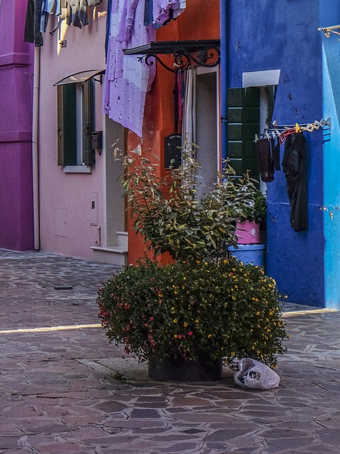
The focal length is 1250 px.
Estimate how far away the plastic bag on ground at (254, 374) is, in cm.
831.2
